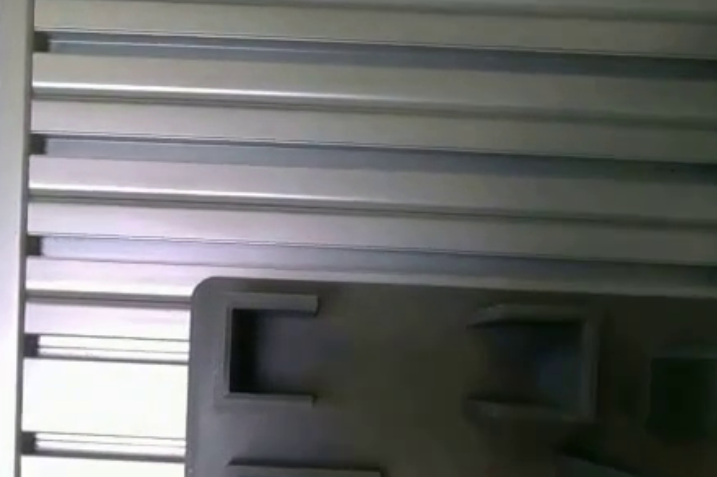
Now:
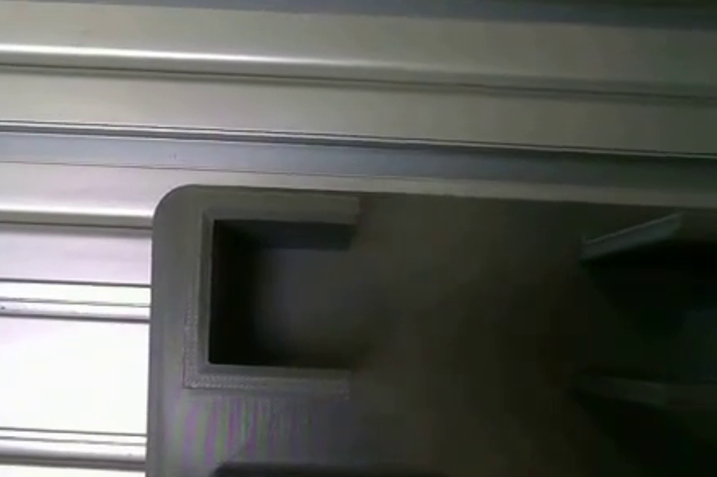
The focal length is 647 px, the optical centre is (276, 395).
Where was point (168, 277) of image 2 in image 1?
[201, 336]
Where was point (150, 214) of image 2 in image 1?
[189, 294]
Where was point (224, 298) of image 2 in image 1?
[238, 351]
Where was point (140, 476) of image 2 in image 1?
[181, 466]
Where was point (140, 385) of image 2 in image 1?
[181, 405]
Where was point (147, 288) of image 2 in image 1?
[187, 342]
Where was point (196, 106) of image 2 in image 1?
[218, 225]
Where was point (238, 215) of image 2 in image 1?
[248, 304]
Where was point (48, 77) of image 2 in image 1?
[123, 207]
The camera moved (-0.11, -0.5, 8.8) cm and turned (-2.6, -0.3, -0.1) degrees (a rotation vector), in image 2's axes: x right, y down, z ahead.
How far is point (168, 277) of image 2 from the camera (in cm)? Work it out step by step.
Match in image 1: (201, 336)
Lens distortion: small
With the camera's turn undone = (201, 336) rotated by (2.6, 0.3, 0.1) degrees = (204, 306)
Parallax in x = 204 - 168 = 36 px
Pixels from centre = 204 - 276 = -72 px
Depth = (focal length · move right - pixels from centre · move ahead) / parallax = (647 · (-0.11) - (-72) · 8.8) / 36 = (-71.17 - (-633.6)) / 36 = 562.43 / 36 = 15.6 cm
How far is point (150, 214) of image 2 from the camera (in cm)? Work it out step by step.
Match in image 1: (189, 294)
Lens distortion: small
With the camera's turn undone = (189, 294) rotated by (2.6, 0.3, 0.1) degrees = (192, 264)
Parallax in y = 264 - 214 = 50 px
Pixels from centre = 264 - 395 = -131 px
Depth = (focal length · move down - pixels from centre · move ahead) / parallax = (647 · (-0.5) - (-131) · 8.8) / 50 = (-323.5 - (-1152.8)) / 50 = 829.3 / 50 = 16.6 cm
